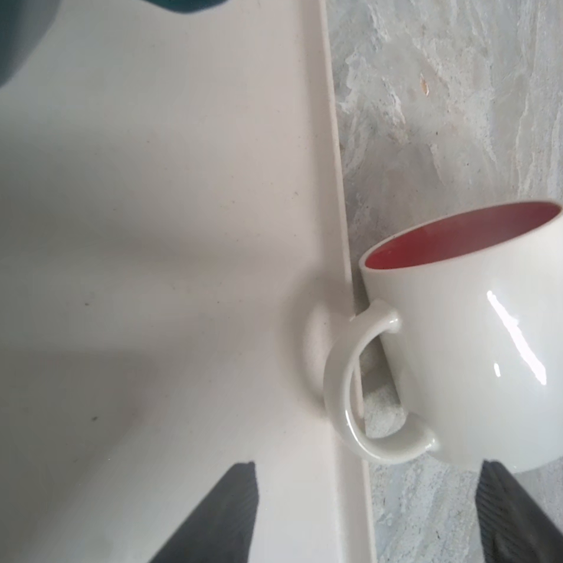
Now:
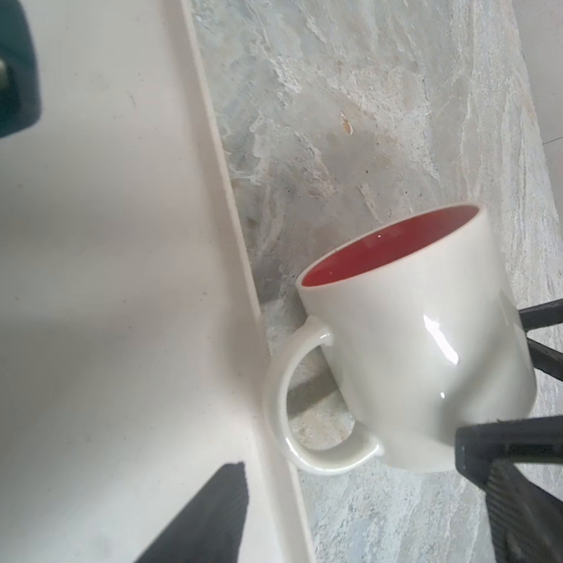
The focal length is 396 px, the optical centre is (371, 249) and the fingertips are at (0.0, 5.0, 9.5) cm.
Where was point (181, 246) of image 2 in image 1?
[281, 143]
